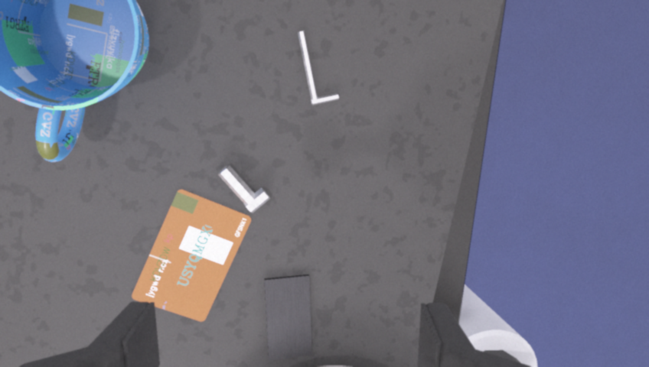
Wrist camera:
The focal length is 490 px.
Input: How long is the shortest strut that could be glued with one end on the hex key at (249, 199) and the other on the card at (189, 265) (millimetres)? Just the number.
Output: 5
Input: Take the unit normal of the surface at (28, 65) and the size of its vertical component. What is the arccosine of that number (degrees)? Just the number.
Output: 84
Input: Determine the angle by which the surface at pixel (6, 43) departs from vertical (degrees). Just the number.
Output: 5
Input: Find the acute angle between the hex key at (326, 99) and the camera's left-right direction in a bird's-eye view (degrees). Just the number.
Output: 79
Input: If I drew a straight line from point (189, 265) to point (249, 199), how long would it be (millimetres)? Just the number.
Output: 65
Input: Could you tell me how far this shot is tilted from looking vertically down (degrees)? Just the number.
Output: 17
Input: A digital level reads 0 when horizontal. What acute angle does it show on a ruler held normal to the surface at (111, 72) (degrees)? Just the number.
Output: 90
